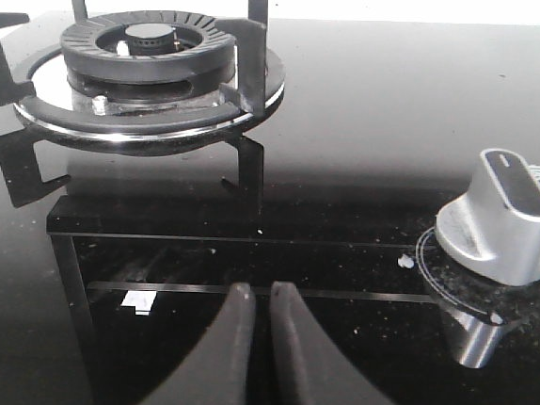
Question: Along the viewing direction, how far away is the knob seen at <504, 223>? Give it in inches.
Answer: about 6.1 inches

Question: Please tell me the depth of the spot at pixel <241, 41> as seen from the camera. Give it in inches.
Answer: about 9.6 inches

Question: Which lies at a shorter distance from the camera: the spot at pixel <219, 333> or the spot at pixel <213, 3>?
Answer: the spot at pixel <219, 333>

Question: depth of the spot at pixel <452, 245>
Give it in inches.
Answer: about 6.8 inches

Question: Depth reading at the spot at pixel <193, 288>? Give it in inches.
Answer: about 6.9 inches

